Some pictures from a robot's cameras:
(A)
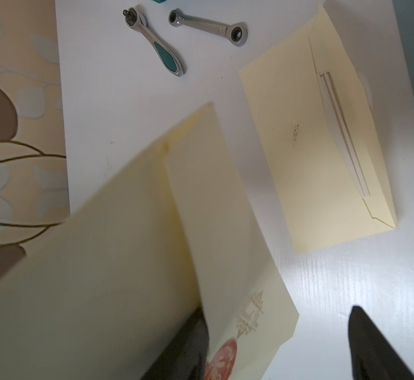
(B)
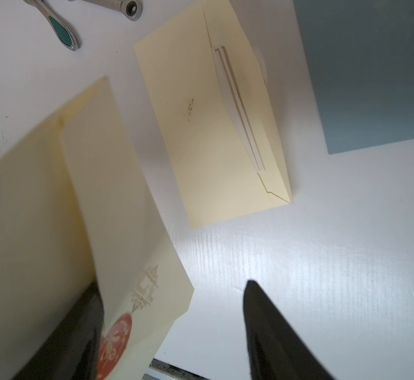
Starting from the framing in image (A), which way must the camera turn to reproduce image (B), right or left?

right

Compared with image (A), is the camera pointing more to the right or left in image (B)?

right

